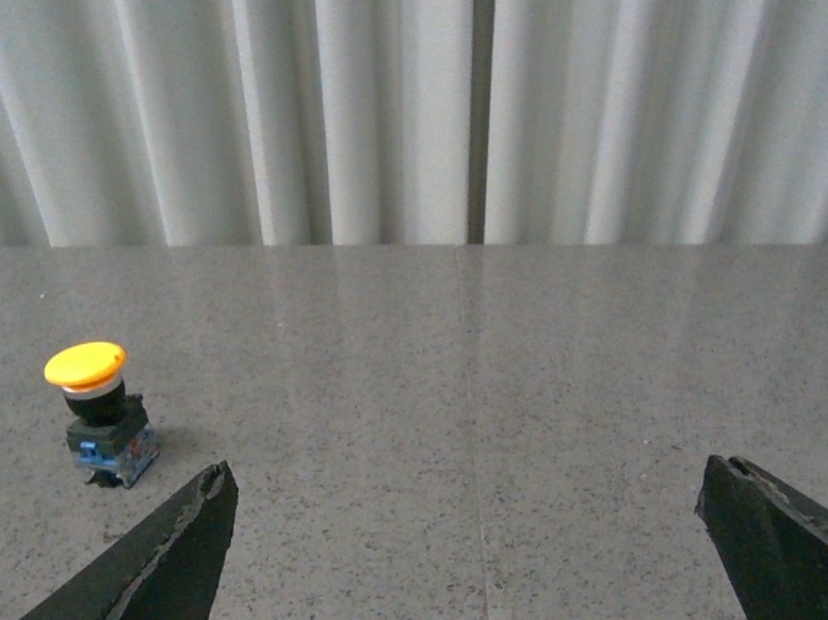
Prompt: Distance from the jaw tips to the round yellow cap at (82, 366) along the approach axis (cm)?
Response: 17.1

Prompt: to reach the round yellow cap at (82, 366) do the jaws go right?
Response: no

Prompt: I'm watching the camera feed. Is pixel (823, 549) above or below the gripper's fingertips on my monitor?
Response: below

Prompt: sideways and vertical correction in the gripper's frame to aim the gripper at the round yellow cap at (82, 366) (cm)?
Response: left 17.2 / down 8.5

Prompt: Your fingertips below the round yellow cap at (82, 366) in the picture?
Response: yes

